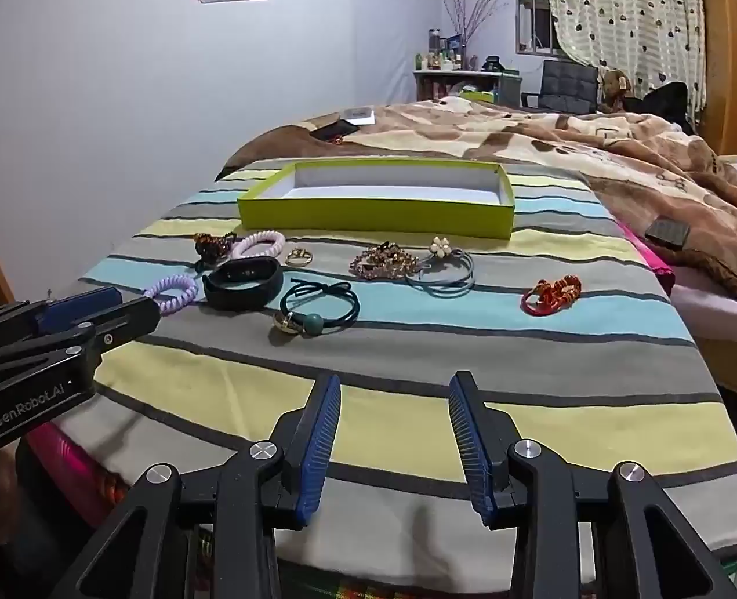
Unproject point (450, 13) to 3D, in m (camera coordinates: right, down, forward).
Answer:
(0.646, -2.406, 2.222)

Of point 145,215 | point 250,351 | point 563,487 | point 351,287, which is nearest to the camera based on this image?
point 563,487

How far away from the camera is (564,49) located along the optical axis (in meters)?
1.79

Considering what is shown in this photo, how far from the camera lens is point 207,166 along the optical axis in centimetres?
152.9

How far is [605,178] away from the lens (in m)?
0.65

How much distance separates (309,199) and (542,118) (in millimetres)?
1274

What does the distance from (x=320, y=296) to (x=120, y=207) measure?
5.019 feet

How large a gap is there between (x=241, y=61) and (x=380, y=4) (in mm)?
1182

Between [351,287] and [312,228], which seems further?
[312,228]

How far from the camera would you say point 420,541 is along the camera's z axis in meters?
0.11

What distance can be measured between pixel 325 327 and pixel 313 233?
141 mm

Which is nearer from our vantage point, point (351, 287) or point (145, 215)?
point (351, 287)

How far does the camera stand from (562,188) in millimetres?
416

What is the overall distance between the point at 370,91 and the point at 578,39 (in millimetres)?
1604

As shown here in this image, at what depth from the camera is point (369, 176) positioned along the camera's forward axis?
0.45 metres

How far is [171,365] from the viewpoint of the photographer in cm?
20.0

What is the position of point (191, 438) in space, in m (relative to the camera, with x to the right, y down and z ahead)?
(-0.091, 0.071, 0.157)

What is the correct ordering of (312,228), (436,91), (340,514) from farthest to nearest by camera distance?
(436,91) → (312,228) → (340,514)

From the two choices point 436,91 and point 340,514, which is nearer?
point 340,514

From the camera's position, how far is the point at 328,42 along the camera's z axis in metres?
1.72

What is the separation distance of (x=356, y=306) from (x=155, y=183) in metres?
1.57

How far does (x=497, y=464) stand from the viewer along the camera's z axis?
7.2 cm

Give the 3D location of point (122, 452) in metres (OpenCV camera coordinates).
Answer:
(-0.134, 0.083, 0.146)
